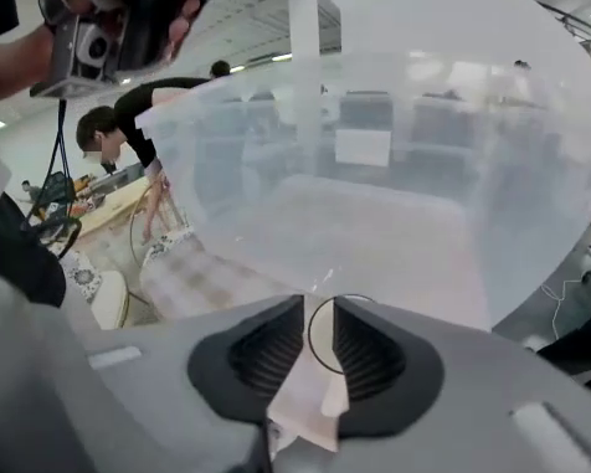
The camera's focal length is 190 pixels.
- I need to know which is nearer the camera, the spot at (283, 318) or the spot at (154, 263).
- the spot at (283, 318)
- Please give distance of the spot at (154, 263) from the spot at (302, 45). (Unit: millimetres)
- 2276 millimetres
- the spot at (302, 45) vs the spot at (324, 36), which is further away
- the spot at (324, 36)
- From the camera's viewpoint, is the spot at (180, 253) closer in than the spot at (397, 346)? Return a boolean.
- false
